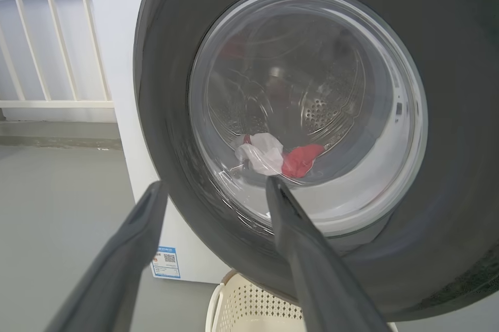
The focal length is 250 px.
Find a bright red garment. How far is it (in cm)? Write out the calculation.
Location: (298, 160)
Edge pixels: (290, 151), (311, 167)
Size in the image = sqrt((311 - 290)^2 + (167 - 151)^2) = 26 px
Physical size ≈ 4.6 cm
Depth = focal length * physical size / size in the image = 250 * 4.6 / 26 = 44.2 cm
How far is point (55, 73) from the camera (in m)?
1.17
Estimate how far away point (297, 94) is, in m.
0.43
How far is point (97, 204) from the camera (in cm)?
87.5
